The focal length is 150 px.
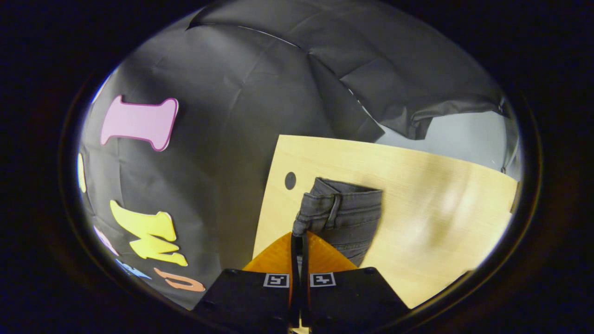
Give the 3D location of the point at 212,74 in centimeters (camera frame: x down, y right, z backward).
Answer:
(-33.9, -26.8, -31.7)

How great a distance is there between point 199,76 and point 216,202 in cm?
46.6

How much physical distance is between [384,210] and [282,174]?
0.333 m

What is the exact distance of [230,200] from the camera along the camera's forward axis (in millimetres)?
470

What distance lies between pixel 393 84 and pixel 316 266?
34.98 inches

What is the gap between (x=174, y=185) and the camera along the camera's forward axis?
32.5 centimetres

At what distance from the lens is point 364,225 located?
0.196 meters

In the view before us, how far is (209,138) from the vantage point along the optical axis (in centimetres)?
38.1

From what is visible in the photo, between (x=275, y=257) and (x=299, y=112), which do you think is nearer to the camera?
(x=275, y=257)

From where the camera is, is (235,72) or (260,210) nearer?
(235,72)

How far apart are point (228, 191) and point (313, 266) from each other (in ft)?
1.479

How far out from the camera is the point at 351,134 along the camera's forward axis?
881 mm

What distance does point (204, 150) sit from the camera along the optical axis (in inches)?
14.95

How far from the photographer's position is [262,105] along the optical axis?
17.96 inches

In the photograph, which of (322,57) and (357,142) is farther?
(322,57)

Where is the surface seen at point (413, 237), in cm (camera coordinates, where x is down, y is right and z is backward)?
(12.2, 18.5, -16.5)

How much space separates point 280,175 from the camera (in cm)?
48.6

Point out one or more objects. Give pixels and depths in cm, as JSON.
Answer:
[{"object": "table", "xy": [417, 222], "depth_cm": 16.8}]
